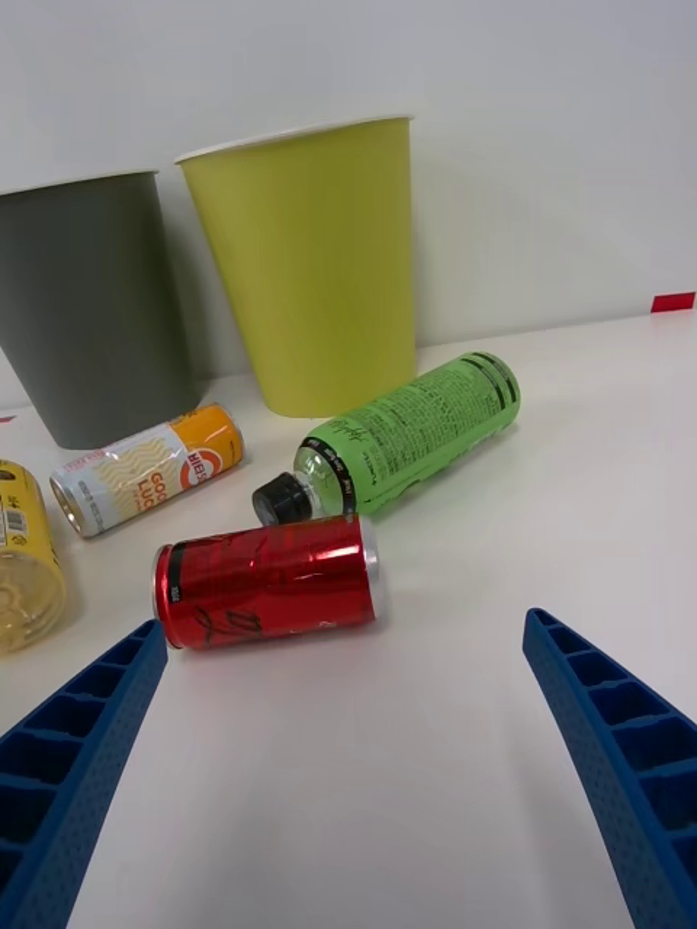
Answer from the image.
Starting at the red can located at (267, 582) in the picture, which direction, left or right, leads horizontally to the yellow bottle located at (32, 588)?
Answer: Left.
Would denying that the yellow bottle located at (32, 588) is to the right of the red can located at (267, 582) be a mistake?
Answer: No.
